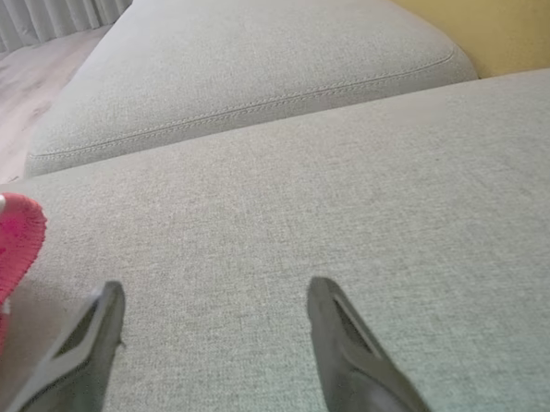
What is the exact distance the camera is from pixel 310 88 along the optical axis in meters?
0.51

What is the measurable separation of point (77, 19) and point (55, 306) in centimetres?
372.1

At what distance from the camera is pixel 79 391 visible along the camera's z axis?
0.07 meters

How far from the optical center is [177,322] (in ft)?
0.57

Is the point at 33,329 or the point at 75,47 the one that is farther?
the point at 75,47

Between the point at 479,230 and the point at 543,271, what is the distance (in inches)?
1.20

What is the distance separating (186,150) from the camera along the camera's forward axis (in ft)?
1.10

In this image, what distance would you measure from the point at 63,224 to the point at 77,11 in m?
3.64

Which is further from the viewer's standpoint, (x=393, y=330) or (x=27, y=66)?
(x=27, y=66)

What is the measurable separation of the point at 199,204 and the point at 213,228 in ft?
0.09

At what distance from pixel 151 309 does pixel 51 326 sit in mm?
45

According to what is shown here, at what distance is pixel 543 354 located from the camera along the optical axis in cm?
15.0

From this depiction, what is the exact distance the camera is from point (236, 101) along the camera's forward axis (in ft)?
1.69

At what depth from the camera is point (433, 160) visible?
0.847ft

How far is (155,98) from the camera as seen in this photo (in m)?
0.53

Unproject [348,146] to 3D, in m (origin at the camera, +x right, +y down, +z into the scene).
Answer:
(0.043, -0.035, 0.290)

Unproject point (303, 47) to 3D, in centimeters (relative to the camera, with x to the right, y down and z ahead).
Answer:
(3.1, -18.3, 56.4)

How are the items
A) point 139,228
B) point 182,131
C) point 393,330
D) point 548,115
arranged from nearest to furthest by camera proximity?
1. point 393,330
2. point 139,228
3. point 548,115
4. point 182,131

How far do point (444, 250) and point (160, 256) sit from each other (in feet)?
0.41

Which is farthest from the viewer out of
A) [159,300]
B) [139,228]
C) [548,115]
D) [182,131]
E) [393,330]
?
[182,131]

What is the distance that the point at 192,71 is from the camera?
564mm

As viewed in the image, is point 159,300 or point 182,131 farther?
point 182,131

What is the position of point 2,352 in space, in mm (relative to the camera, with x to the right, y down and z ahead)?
(-114, 61, 172)
